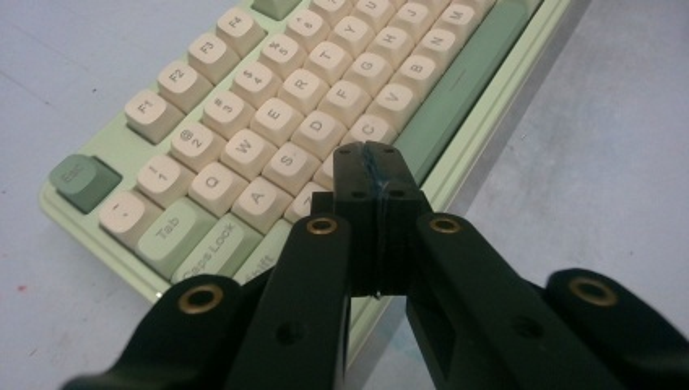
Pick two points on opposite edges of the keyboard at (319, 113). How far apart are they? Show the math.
Real size ≈ 23.9 cm
Endpoints: (48, 213), (554, 27)
Size in pixels = √((554 − 48)² + (213 − 27)²) = 539 px
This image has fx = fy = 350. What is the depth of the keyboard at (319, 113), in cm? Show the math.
Depth = focal length × real size / size in pixels = 350 × 23.9 / 539 = 15.5 cm
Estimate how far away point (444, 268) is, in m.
0.07
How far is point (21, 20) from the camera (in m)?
0.24
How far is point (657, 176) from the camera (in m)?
0.15
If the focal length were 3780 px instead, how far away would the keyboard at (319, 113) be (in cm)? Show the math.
Depth = focal length × real size / size in pixels = 3780 × 23.9 / 539 = 167.6 cm
